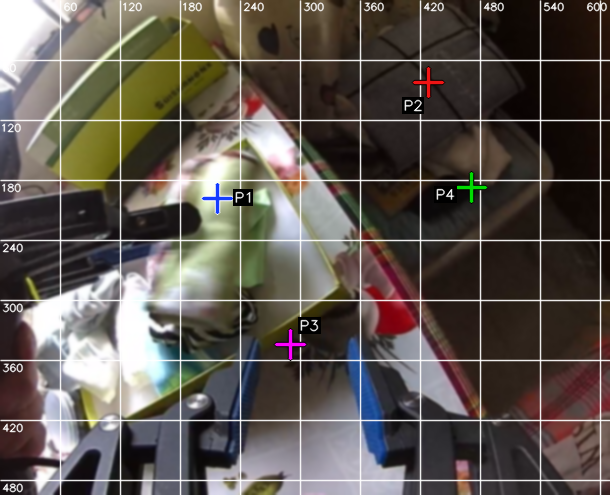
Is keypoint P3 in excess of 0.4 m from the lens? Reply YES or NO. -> NO
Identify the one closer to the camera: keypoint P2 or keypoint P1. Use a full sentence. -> Of keypoint P2 and keypoint P1, the camera is closer to keypoint P1.
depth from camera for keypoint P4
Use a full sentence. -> Relative to the camera, keypoint P4 sits at a depth of 0.483 m.
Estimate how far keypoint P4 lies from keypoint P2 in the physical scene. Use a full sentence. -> The Euclidean distance from keypoint P2 to keypoint P4 measures 0.206 m.
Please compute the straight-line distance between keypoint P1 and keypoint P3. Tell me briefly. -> Straight-line distance, keypoint P1 to keypoint P3: 0.110 m.
